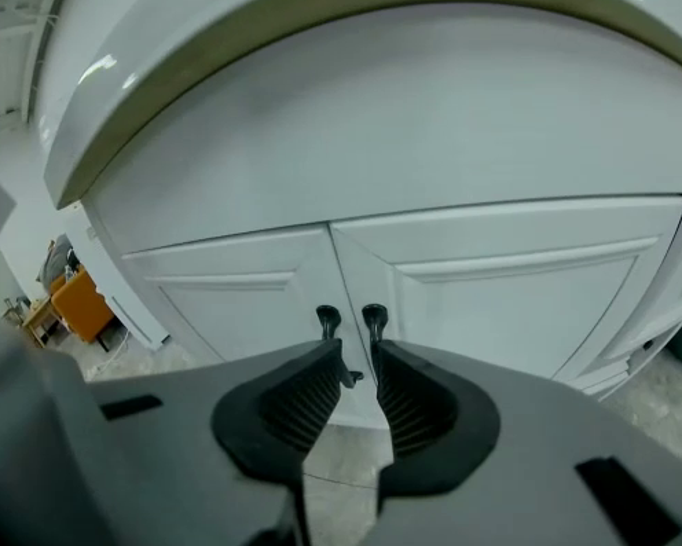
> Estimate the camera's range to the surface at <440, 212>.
90 millimeters
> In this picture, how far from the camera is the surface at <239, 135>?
83 millimeters
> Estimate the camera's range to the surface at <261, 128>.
79 millimeters
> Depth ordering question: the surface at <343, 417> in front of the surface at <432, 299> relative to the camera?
no
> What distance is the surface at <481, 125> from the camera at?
59 millimeters
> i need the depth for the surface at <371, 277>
127 millimeters
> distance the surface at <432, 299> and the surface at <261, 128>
137 millimeters
